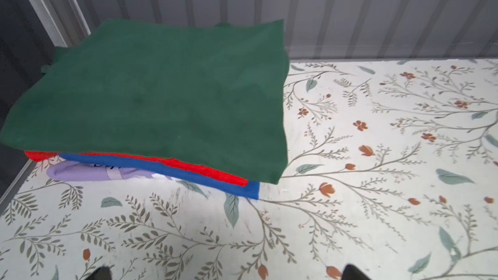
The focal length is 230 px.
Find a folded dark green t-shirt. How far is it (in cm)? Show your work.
Pixel: (152, 98)
Edges: (15, 103), (283, 109)
Size in pixels = √((283 - 15)² + (109 - 103)²) = 268 px
Physical size ≈ 27.4 cm
Depth = focal length × physical size / size in pixels = 230 × 27.4 / 268 = 23.5 cm
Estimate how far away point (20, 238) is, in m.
0.218
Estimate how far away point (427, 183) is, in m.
0.235
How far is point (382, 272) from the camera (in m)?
0.187
